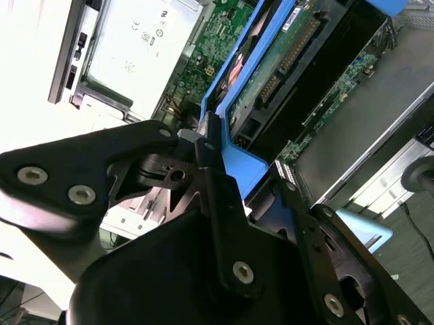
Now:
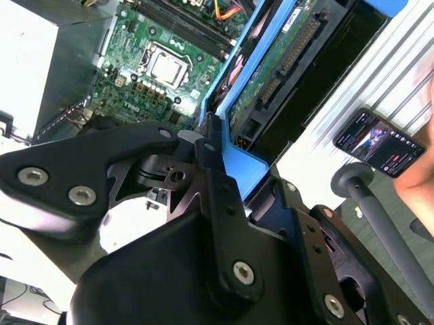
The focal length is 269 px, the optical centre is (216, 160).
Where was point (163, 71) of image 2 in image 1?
hidden
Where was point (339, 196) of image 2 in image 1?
[408, 190]
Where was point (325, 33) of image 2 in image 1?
moved
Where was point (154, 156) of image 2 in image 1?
moved
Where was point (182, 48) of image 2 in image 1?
hidden
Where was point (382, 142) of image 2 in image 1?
out of view
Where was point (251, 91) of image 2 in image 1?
moved
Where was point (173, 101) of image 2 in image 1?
hidden
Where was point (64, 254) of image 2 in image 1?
on the gripper
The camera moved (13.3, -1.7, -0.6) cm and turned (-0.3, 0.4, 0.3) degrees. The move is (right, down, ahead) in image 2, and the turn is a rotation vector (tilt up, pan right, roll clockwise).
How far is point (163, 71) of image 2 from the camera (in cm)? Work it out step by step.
Match in image 1: hidden, so can't triangulate
Estimated depth ≈ 39.9 cm
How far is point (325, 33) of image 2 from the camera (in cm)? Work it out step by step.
Match in image 1: it moved, so can't triangulate
Estimated depth ≈ 10.9 cm
